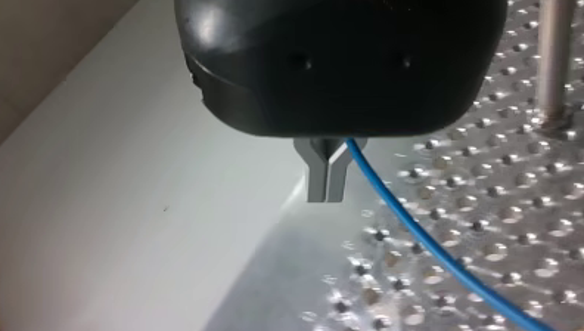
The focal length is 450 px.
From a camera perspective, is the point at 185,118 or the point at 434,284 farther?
the point at 185,118

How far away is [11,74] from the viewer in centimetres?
206.9

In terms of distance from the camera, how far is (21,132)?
2.048 meters

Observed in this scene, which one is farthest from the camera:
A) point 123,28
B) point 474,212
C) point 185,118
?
point 123,28

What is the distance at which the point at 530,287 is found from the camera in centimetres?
18.3

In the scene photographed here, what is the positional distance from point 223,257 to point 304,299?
933mm

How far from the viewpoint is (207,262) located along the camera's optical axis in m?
1.130

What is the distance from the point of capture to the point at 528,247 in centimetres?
19.3

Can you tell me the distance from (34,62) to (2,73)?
0.150 metres

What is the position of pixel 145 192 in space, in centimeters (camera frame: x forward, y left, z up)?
(140.8, 46.2, -8.6)

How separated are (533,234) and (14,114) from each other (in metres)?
2.399

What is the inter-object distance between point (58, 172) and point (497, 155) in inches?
70.16

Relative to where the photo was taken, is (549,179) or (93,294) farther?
(93,294)

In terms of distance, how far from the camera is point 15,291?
1368mm

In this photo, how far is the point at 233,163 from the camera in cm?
131.9

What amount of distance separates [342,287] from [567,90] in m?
0.155

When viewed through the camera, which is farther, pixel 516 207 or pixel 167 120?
pixel 167 120

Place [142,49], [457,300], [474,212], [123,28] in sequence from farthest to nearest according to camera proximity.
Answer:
1. [123,28]
2. [142,49]
3. [474,212]
4. [457,300]

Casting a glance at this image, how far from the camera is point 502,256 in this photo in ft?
0.642

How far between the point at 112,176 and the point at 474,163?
149.1 centimetres

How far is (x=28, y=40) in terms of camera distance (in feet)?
6.859

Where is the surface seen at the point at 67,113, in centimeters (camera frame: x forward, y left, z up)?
(198.2, 98.9, 23.0)

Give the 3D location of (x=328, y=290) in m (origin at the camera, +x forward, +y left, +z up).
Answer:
(0.216, -0.018, -0.061)
